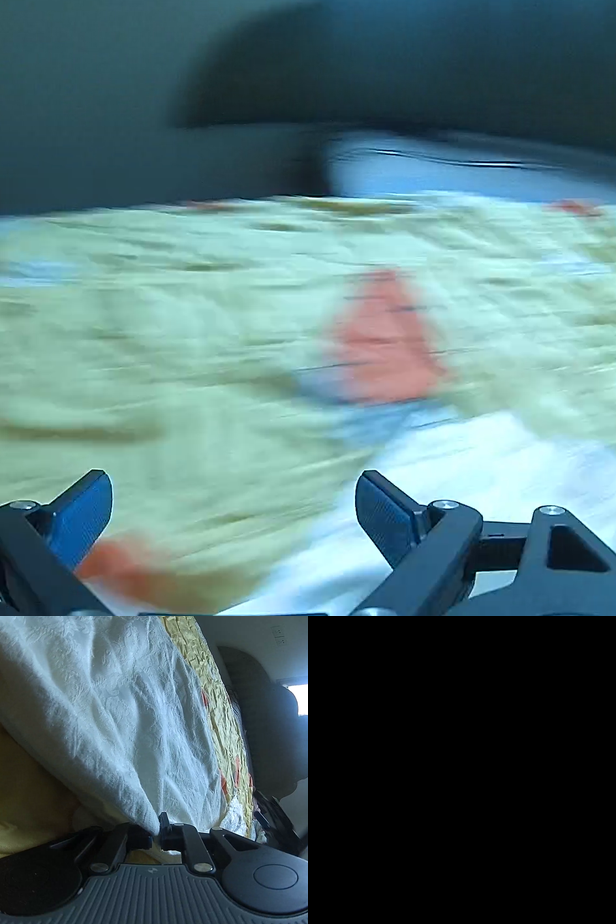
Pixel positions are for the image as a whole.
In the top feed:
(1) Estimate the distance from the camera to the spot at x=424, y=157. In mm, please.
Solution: around 998 mm
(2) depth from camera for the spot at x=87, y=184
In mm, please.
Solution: around 1339 mm
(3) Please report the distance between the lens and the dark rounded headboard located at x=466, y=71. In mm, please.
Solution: around 1182 mm
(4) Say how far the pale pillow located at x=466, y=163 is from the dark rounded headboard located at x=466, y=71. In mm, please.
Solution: around 414 mm
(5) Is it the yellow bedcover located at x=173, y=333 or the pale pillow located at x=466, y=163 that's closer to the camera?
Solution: the yellow bedcover
